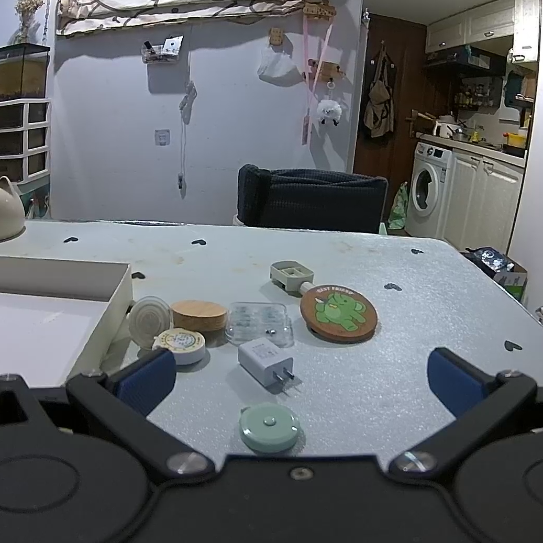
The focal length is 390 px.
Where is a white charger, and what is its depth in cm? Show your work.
Pixel: (268, 365)
Edges: (253, 376), (279, 348)
Size in pixels = √((279 - 253)² + (376 - 348)²) = 38 px
Real size ≈ 3.8 cm
Distance = focal length · real size / size in pixels = 390 · 3.8 / 38 = 39.0 cm
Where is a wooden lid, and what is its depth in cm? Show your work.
Pixel: (335, 312)
Edges: (301, 301), (376, 327)
Size in pixels = √((376 - 301)² + (327 - 301)²) = 79 px
Real size ≈ 9.8 cm
Distance = focal length · real size / size in pixels = 390 · 9.8 / 79 = 48.4 cm
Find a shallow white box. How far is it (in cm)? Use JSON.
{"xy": [39, 320], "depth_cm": 39.8}
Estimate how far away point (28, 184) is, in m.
1.11
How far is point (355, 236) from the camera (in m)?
0.81
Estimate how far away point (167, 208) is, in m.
1.37
